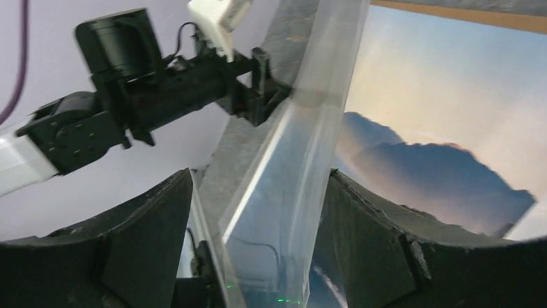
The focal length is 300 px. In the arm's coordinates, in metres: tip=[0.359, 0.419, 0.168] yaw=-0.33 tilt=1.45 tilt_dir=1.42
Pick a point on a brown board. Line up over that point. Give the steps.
Brown board: pixel (468, 14)
Going straight down, the gripper lands at: (424, 215)
Error right in the picture ≈ 0.073 m
Error up in the picture ≈ 0.144 m
Picture right, in the arm's axes = (cos(yaw), sin(yaw)) = (cos(-0.33), sin(-0.33)) = (0.946, -0.324)
Picture up, in the arm's axes = (-sin(yaw), cos(yaw)) = (0.324, 0.946)
Move = error right × picture right + error up × picture up = 0.073 × (0.946, -0.324) + 0.144 × (0.324, 0.946) = (0.116, 0.113) m
New position = tip + move = (0.359, 0.419) + (0.116, 0.113) = (0.475, 0.532) m
Length of the move = √(0.116² + 0.113²) = 0.162 m
Lined up before the move (within 0.02 m)? 0.162 ≥ 0.02, so no
